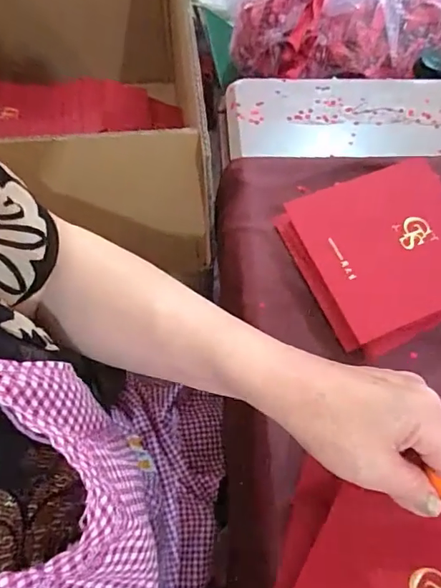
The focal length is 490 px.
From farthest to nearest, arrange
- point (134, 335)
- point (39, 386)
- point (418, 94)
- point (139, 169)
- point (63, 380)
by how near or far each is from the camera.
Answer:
1. point (418, 94)
2. point (139, 169)
3. point (134, 335)
4. point (63, 380)
5. point (39, 386)

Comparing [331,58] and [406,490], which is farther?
[331,58]

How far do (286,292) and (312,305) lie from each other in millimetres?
28

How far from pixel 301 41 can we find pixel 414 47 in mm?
173

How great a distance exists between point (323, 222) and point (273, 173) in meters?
0.10

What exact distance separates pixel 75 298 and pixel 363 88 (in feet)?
1.34

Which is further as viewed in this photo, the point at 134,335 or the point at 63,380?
the point at 134,335

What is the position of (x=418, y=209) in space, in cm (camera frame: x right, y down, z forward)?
(16.8, -7.1, 40.6)

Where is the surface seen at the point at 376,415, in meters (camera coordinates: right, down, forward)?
(0.080, 0.062, 0.240)

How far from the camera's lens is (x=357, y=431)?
23.9 centimetres

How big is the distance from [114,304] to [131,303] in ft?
0.04

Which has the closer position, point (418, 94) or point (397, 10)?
point (418, 94)

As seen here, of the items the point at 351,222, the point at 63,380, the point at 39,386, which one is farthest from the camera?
the point at 351,222

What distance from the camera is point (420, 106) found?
53.5 cm

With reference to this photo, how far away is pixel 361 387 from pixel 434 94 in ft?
1.42

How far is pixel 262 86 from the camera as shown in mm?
549

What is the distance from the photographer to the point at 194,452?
528mm

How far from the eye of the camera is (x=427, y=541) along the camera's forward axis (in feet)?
0.85

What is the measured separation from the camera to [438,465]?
252mm

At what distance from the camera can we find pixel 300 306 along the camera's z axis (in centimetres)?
40.0

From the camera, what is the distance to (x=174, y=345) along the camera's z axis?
29.8cm

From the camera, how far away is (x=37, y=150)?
440 millimetres

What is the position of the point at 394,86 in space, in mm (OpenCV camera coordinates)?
(196, -232, 550)
